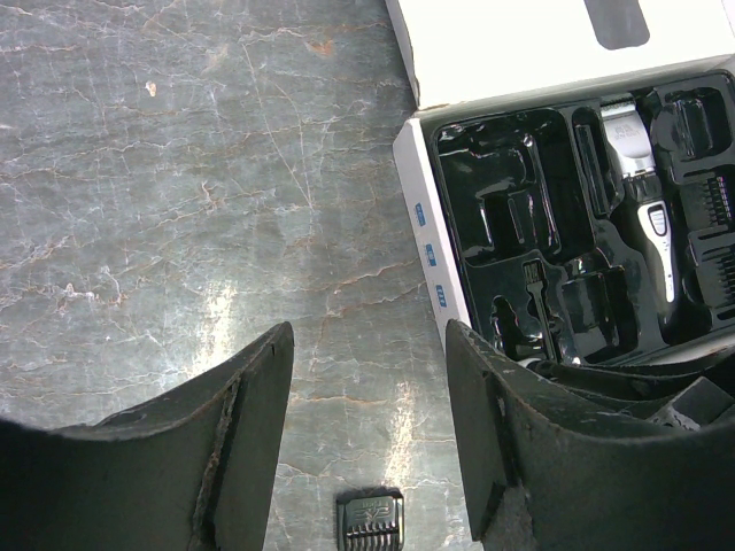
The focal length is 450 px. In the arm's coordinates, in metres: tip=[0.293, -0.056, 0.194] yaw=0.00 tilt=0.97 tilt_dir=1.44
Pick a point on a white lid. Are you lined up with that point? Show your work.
White lid: pixel (467, 51)
Where the gripper would land if lowered straight down: (324, 321)
Error right in the picture ≈ 0.087 m
Error up in the picture ≈ 0.176 m
Picture right, in the arm's axes = (cos(yaw), sin(yaw)) = (cos(0.00), sin(0.00)) = (1.000, 0.000)
Picture up, in the arm's axes = (-sin(yaw), cos(yaw)) = (0.000, 1.000)
Move = error right · picture right + error up · picture up = 0.087 · (1.000, 0.000) + 0.176 · (0.000, 1.000) = (0.087, 0.176) m
Goal = tip + move = (0.293, -0.056) + (0.087, 0.176) = (0.380, 0.120) m
Length of the move = √(0.087² + 0.176²) = 0.196 m
Lined up (within 0.02 m)? 0.196 ≥ 0.02, so no
